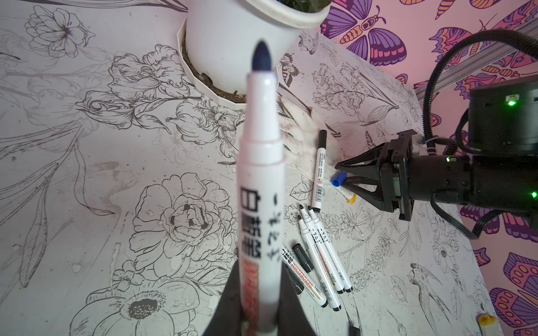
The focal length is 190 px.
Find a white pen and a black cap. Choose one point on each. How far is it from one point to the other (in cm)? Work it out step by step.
White pen: pixel (260, 158), depth ≈ 4.7 cm
Black cap: pixel (301, 254), depth ≈ 25.6 cm
Difference across the image ≈ 13.0 cm
Depth difference = 25.6 - 4.7 = 20.9 cm
Total distance = √(difference across the image² + depth difference²) = √(13.0² + 20.9²) = 24.6 cm
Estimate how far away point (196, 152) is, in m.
0.243
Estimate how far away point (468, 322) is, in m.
0.401
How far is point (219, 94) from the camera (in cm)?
27.9
